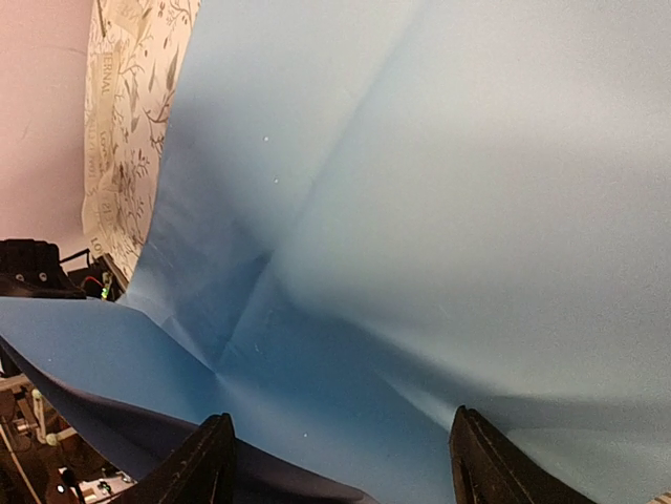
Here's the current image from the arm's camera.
What's the z-distance of the surface at x=343, y=216 from the camera?
A) 110 millimeters
B) 299 millimeters
C) 494 millimeters
D) 181 millimeters
A

So how far away from us is the surface at x=622, y=398 in this picture?
A) 37 millimeters
B) 158 millimeters
C) 60 millimeters
D) 97 millimeters
C

How long would a straight line from the surface at x=343, y=216 to the surface at x=537, y=244 be?
A) 28 millimeters
B) 121 millimeters
C) 58 millimeters
C

